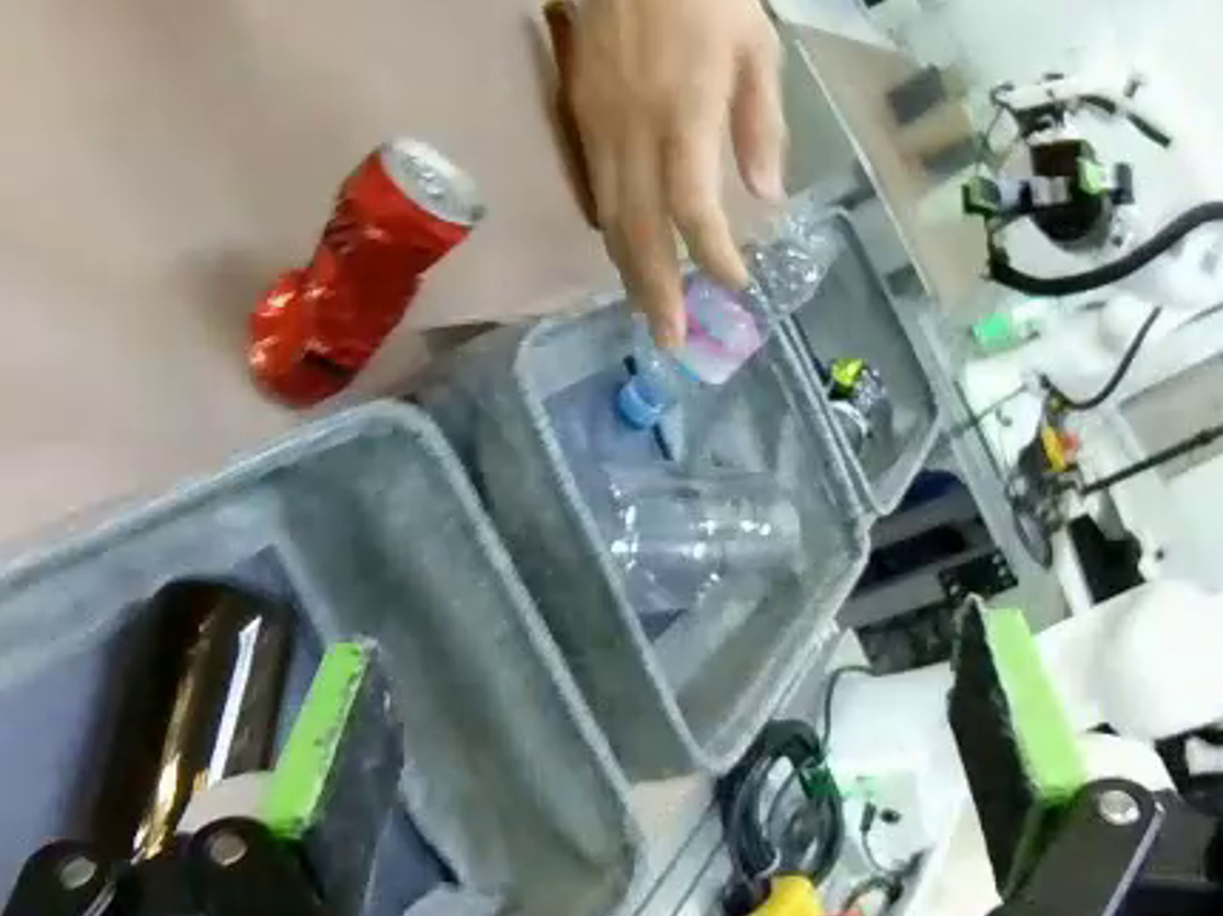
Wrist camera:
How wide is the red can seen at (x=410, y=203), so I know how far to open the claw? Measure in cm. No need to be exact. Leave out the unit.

5

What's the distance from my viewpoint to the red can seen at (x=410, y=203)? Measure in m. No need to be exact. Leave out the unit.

0.39

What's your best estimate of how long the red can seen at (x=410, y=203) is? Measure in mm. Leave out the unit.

126

